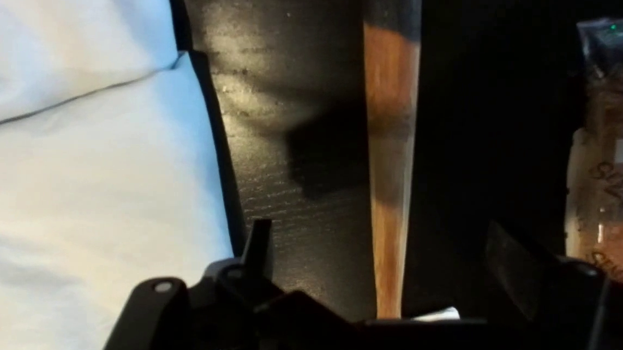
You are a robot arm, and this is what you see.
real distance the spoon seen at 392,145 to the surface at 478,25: 0.06 m.
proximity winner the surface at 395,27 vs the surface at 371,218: The surface at 395,27.
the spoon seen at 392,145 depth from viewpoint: 0.17 m.
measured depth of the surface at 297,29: 0.16 m.
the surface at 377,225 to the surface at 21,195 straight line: 0.16 m.
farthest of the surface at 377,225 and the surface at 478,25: The surface at 377,225.
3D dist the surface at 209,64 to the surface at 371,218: 0.10 m.
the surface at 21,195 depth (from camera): 0.18 m.
